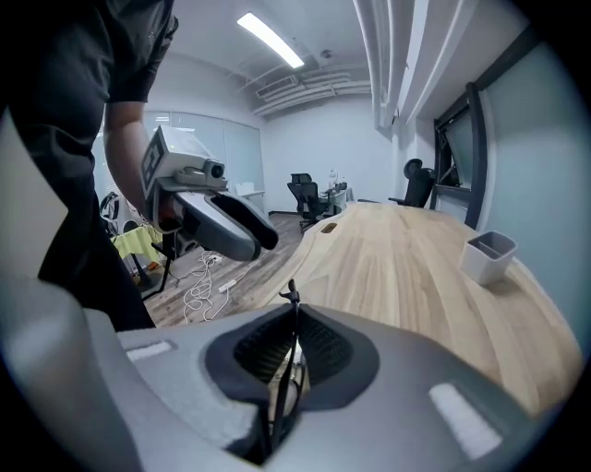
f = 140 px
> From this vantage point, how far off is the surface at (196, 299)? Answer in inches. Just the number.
43.0
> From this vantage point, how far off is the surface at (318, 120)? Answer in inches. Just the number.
103.9
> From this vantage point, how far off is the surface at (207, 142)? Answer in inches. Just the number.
83.5
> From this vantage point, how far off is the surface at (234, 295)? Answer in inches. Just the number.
46.6
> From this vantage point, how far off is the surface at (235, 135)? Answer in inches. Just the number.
102.7
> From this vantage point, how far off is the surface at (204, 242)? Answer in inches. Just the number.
4.4
